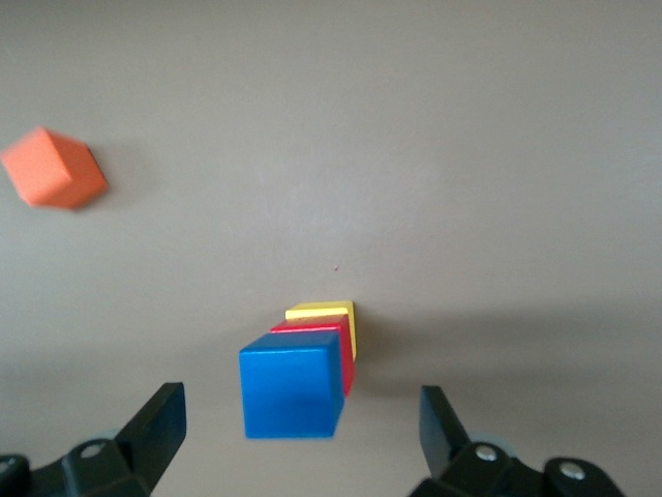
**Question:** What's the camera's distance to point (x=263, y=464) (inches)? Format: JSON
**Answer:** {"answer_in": 14.6}

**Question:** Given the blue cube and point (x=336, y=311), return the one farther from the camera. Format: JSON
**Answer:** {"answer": "point (x=336, y=311)"}

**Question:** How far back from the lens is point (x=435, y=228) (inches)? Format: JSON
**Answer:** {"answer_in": 13.8}

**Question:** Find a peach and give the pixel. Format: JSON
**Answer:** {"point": null}

